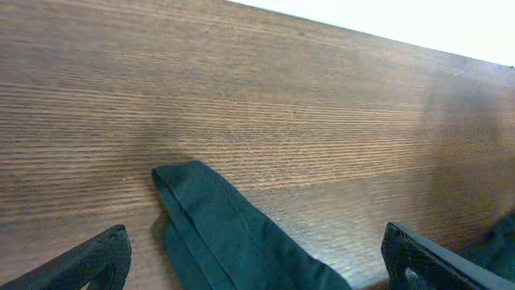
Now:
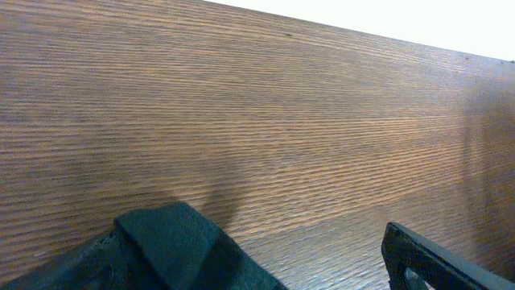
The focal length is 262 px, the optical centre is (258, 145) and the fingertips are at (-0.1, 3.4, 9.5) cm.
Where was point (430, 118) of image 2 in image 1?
[417, 114]
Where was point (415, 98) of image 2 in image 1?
[407, 95]
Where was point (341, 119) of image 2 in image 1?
[338, 108]
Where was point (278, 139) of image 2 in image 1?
[286, 119]
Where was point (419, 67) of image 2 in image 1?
[415, 67]
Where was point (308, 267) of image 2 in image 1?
[299, 215]
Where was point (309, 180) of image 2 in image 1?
[306, 153]
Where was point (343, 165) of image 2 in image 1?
[335, 144]
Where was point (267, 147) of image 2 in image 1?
[276, 124]
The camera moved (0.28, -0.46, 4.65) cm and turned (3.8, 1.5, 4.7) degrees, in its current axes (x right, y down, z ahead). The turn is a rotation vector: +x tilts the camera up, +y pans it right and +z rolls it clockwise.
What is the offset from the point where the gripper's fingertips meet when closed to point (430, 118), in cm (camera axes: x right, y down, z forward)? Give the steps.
Same point in image 1: (417, 114)
Lens distortion: small
Without the rotation = (417, 114) rotated by (-3.8, -1.5, -4.7) degrees = (404, 119)
Disparity in x = 404 - 430 = -26 px
Pixels from centre = 404 - 258 = 146 px
Depth = (focal length × move right - pixels from centre × move ahead) / disparity = (262 × 0.28 - 146 × 4.65) / (-26) = (73.36 - 678.9) / (-26) = -605.54 / (-26) = 23.3 cm
Right of the camera = (x - centre x) × depth / focal length = (430 - 258) × 23.3 / 262 = 15.3 cm
Down from the camera = (y - centre y) × depth / focal length = (118 - 145) × 23.3 / 262 = -2.4 cm
From the fingertips = (right, down, depth) - fingertips = (15.3, -2.4, 23.3) - (-0.1, 3.4, 9.5) = (15.4, -5.8, 13.8) cm
If I closed now, would that point be between the fingertips? no
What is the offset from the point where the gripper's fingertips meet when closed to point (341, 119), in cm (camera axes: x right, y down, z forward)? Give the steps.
Same point in image 1: (338, 108)
Lens distortion: small
Without the rotation = (338, 108) rotated by (-3.8, -1.5, -4.7) degrees = (327, 120)
Disparity in x = 327 - 341 = -14 px
Pixels from centre = 327 - 258 = 69 px
Depth = (focal length × move right - pixels from centre × move ahead) / disparity = (262 × 0.28 - 69 × 4.65) / (-14) = (73.36 - 320.85) / (-14) = -247.49 / (-14) = 17.7 cm
Right of the camera = (x - centre x) × depth / focal length = (341 - 258) × 17.7 / 262 = 5.6 cm
Down from the camera = (y - centre y) × depth / focal length = (119 - 145) × 17.7 / 262 = -1.8 cm
From the fingertips = (right, down, depth) - fingertips = (5.6, -1.8, 17.7) - (-0.1, 3.4, 9.5) = (5.7, -5.2, 8.2) cm
If I closed now, would that point be between the fingertips? no
